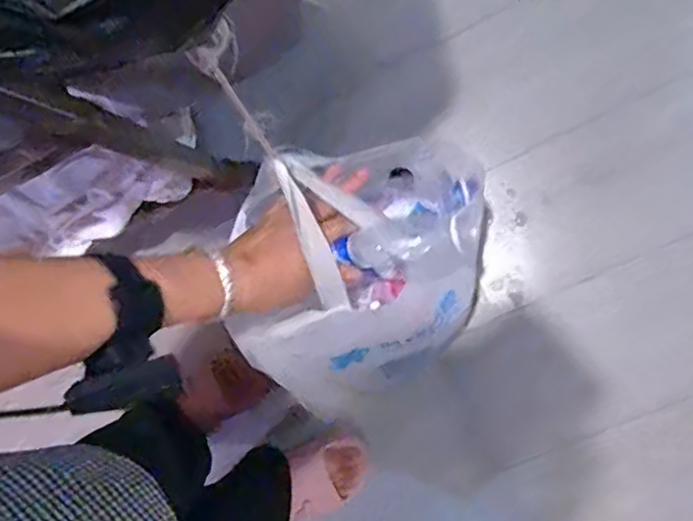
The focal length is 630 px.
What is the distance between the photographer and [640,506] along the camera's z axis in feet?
2.747

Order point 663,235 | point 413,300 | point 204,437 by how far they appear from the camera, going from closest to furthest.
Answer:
point 413,300, point 663,235, point 204,437

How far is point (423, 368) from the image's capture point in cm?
93.2

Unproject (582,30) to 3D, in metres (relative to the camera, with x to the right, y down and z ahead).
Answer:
(0.307, -0.298, 0.821)

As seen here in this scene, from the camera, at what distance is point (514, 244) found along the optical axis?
894mm

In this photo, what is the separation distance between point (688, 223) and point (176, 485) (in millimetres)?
763

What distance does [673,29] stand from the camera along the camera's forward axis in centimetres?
76.8

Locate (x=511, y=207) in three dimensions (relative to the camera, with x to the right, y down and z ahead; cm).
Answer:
(23.3, -7.4, 89.0)

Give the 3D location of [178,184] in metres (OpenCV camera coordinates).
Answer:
(-0.211, -0.095, 0.792)

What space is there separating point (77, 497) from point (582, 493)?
66.9 centimetres

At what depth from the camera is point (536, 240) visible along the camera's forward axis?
0.884 meters

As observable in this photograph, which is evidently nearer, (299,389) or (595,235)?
(299,389)

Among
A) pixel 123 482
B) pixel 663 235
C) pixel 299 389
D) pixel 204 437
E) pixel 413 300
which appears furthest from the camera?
pixel 204 437

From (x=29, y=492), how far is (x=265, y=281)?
0.229m

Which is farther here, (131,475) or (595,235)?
(595,235)

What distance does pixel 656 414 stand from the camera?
0.833 meters

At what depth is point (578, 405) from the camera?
876mm

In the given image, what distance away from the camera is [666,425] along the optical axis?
0.827 meters

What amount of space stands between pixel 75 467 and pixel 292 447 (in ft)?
1.461

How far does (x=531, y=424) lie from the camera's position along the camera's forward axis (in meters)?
0.898

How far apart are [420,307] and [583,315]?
33.4 centimetres

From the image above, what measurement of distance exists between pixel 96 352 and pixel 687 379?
0.735m

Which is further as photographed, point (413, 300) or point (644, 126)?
point (644, 126)
